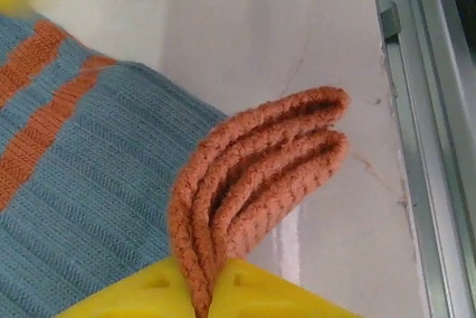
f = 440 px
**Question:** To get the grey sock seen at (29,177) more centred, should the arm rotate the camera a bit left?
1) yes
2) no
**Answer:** 1)

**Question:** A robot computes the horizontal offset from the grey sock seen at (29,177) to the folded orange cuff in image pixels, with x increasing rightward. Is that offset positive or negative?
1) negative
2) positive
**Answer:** 2)

